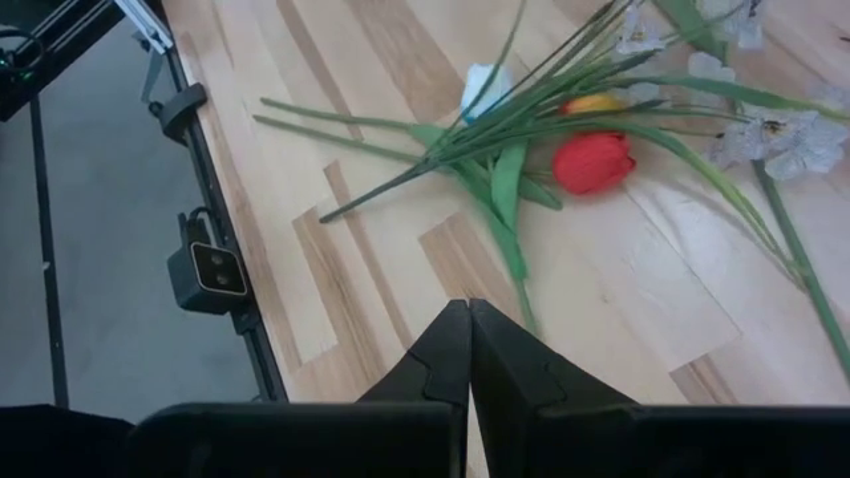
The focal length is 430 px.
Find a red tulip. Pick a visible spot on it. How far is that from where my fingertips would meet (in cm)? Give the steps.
Where the fingertips would meet: at (468, 314), depth ≈ 10.9 cm
Red tulip: at (593, 158), depth ≈ 25.3 cm
Forward = object depth - fingertip depth = 25.3 - 10.9 = 14.4 cm
Right of the fingertips ≈ 8.8 cm
Down from the fingertips ≈ -6.7 cm
Distance = sqrt(forward^2 + right^2 + down^2) = sqrt(14.4^2 + 8.8^2 + (-6.7)^2) = 18.2 cm
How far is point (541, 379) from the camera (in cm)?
6.6
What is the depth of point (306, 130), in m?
0.377
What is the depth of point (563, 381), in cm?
6.5
